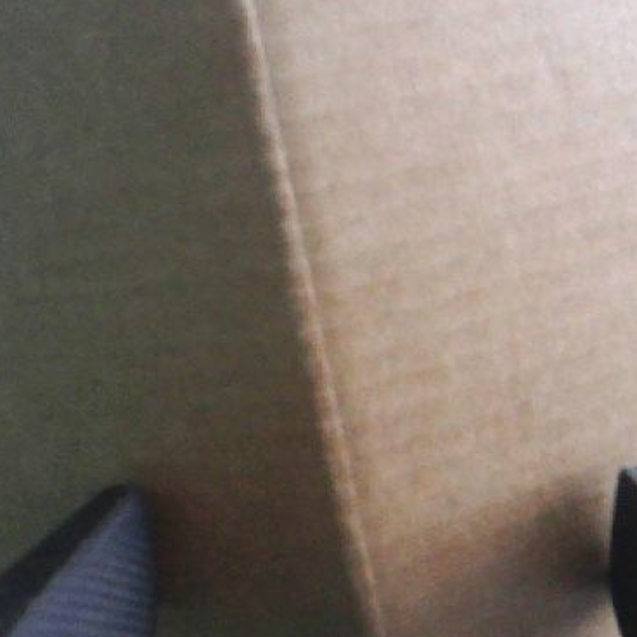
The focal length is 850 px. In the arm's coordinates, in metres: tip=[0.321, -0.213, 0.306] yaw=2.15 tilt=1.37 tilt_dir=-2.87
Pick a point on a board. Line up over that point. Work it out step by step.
Board: pixel (518, 253)
Where the gripper would land: (384, 538)
Error right in the image ~ -0.018 m (measured parallel to the ground, though from here the point appears right of the landing spot)
Error up in the image ~ 0.021 m
Image right, in the arm's axes = (cos(yaw), sin(yaw)) = (cos(2.15), sin(2.15)) = (-0.547, 0.837)
Image up, in the arm's axes = (-sin(yaw), cos(yaw)) = (-0.837, -0.547)
Move = error right * image right + error up * image up = -0.018 * (-0.547, 0.837) + 0.021 * (-0.837, -0.547) = (-0.008, -0.027) m
Target = tip + move = (0.321, -0.213) + (-0.008, -0.027) = (0.313, -0.240) m
Distance to move = sqrt((-0.008)**2 + (-0.027)**2) = 0.028 m
Lined up already (within 0.02 m)? 0.028 >= 0.02, so no
